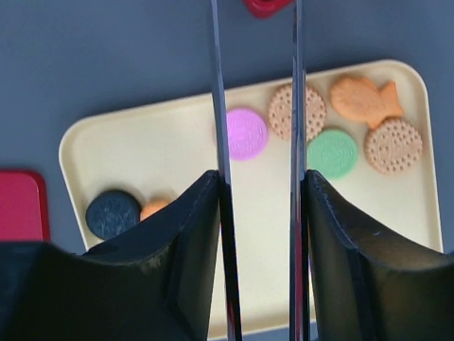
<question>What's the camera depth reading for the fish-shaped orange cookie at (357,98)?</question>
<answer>Approximately 29.5 cm</answer>
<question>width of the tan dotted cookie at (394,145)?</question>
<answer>Approximately 4.7 cm</answer>
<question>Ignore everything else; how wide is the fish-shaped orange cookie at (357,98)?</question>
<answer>Approximately 3.3 cm</answer>
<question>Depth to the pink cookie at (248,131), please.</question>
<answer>Approximately 31.2 cm</answer>
